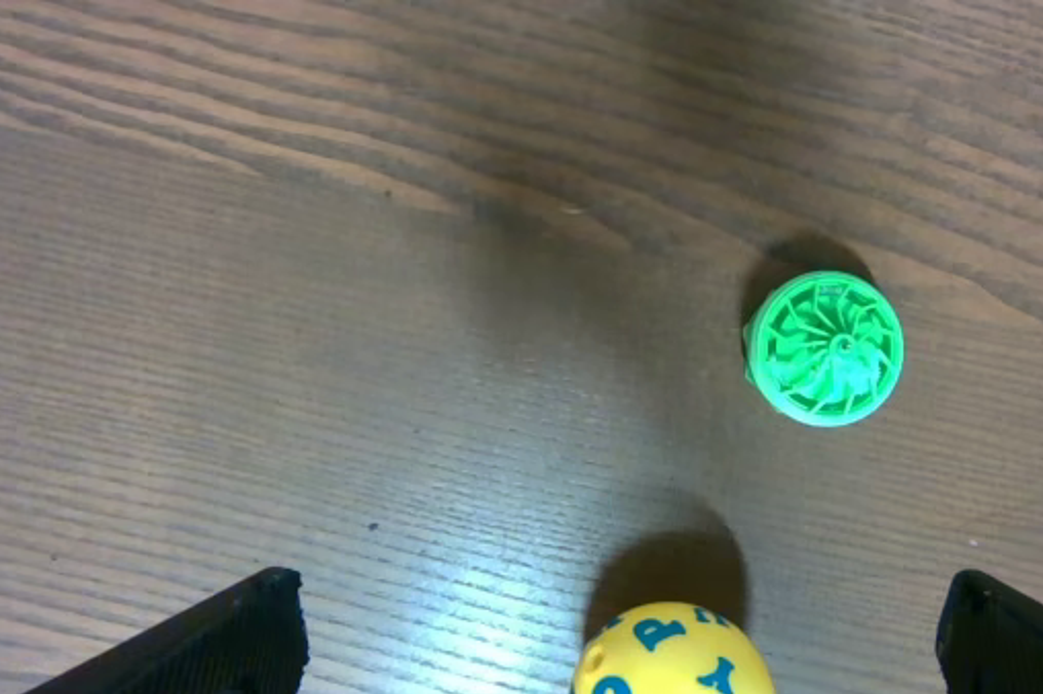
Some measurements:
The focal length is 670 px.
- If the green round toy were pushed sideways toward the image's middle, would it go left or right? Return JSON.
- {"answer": "left"}
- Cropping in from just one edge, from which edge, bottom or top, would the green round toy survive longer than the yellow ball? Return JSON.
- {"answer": "bottom"}
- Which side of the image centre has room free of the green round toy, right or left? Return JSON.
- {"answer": "left"}
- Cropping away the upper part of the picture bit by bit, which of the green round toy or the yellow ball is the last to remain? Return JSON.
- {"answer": "the yellow ball"}
